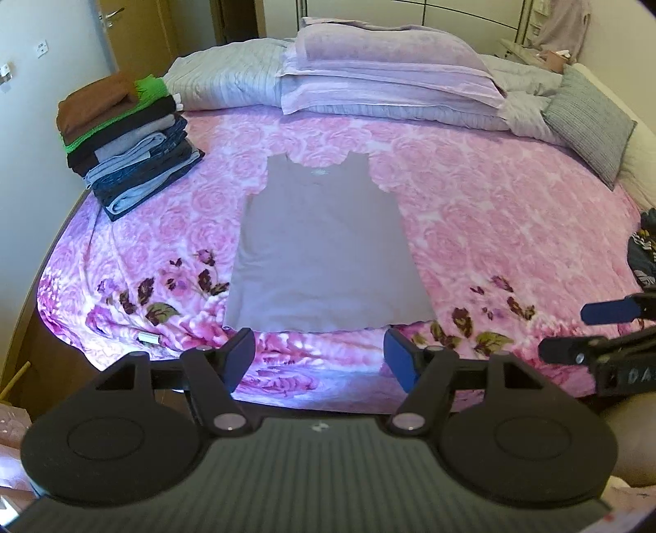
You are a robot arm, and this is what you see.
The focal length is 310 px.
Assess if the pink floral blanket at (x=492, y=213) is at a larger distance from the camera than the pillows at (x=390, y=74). No.
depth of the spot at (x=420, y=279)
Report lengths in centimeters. About 57.4 cm.
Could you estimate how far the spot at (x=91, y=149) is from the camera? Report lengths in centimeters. About 52.3 cm.
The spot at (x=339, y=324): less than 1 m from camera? Yes.
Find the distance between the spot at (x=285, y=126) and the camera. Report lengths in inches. About 35.8 in.
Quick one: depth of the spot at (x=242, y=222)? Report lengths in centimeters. About 66.8 cm.
